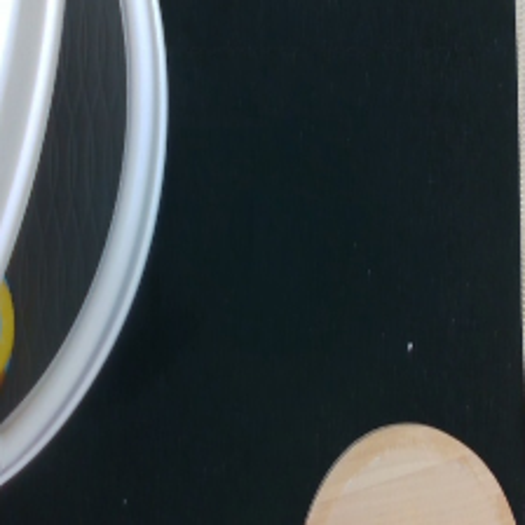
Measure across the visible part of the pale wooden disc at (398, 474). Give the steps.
Physical span ≈ 9.2 cm
Edge pixels: (326, 474), (493, 474)
Apparent span = 493 − 326 = 167 px
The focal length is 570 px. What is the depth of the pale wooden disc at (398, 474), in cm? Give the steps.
Distance = focal length × physical span ÷ apparent span = 570 × 9.2 ÷ 167 = 31.4 cm
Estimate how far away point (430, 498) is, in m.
0.32
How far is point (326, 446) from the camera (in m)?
0.32
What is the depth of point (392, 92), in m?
0.33
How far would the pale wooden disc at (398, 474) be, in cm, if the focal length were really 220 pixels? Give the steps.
Distance = focal length × physical span ÷ apparent span = 220 × 9.2 ÷ 167 = 12.1 cm
